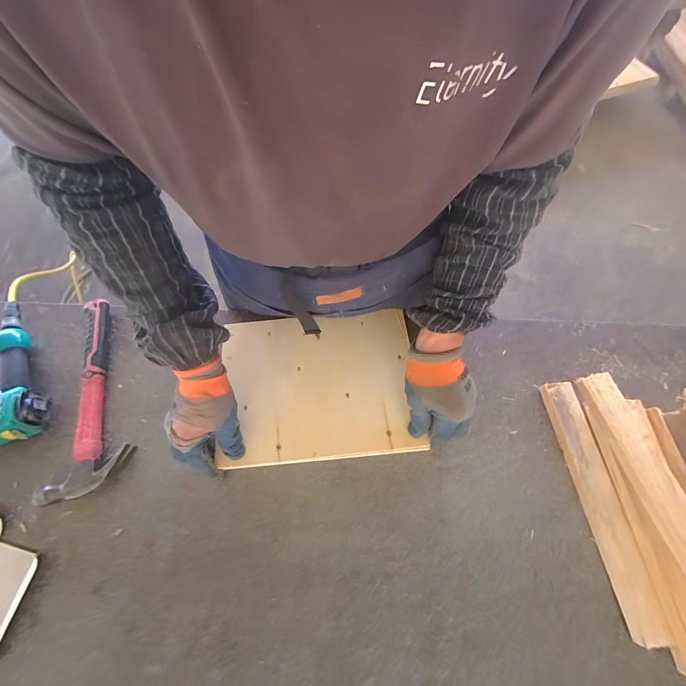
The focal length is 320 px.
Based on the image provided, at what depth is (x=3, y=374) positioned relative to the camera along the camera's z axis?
0.492 meters

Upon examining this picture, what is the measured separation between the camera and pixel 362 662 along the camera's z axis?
1.205 ft

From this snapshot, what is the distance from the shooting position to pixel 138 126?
8.66 inches

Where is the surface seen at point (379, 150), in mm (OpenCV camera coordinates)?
(25, -135, 221)

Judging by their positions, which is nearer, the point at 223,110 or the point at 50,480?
the point at 223,110

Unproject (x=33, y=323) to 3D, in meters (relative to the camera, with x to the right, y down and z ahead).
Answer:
(-0.565, -0.036, 0.575)

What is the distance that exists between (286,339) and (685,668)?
608 millimetres

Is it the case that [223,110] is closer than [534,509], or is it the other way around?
[223,110]

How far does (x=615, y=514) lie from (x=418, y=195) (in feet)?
1.522

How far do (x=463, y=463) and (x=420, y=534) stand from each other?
112mm

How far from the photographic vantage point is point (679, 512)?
0.353 meters

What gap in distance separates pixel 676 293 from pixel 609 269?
0.914 ft

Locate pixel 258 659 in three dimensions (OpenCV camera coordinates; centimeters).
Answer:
(-10.0, 37.6, 37.4)

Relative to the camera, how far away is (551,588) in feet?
1.272

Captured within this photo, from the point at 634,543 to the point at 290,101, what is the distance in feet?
1.908

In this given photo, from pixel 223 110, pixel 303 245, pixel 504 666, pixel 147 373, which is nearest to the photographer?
pixel 223 110

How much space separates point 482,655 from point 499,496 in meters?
0.174

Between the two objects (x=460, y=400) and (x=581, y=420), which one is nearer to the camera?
(x=460, y=400)

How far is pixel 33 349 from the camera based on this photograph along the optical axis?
1.787 ft

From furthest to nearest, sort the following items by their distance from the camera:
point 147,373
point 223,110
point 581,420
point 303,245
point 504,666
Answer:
1. point 147,373
2. point 581,420
3. point 504,666
4. point 303,245
5. point 223,110

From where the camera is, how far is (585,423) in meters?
0.447

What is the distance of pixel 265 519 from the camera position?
431 millimetres

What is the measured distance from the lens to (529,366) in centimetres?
50.8
